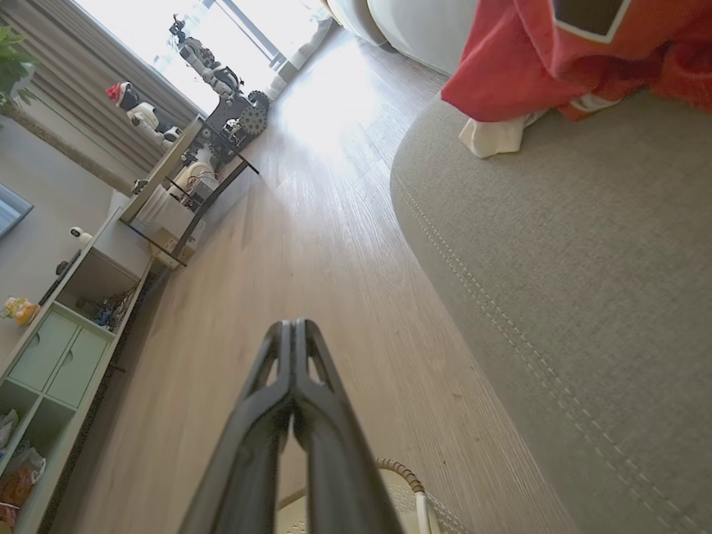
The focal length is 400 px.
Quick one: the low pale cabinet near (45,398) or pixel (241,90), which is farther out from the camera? pixel (241,90)
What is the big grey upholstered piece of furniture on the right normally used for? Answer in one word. Sitting
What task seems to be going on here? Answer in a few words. Picking up clothes, perhaps for laundry
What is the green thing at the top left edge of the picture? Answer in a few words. A leafy plant
